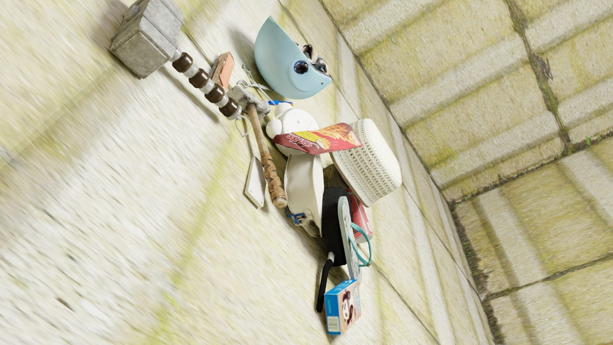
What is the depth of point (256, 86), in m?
1.184
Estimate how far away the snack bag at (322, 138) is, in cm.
108.5
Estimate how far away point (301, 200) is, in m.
1.032
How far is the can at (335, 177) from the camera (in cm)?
130.3
